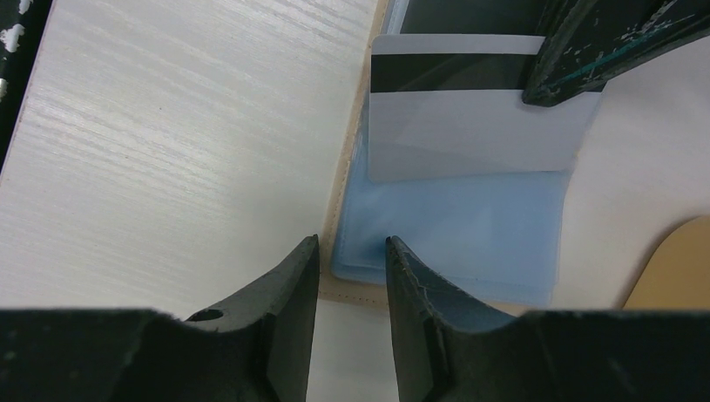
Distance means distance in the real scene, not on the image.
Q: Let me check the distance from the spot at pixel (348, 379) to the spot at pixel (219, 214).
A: That's roughly 9.3 centimetres.
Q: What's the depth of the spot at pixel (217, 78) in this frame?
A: Looks like 13.4 centimetres.
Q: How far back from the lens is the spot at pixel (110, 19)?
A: It's 12.4 centimetres away.
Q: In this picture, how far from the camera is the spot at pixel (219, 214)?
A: About 14.4 centimetres.
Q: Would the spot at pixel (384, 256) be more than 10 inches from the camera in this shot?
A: No.
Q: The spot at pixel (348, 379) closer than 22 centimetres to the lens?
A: Yes.
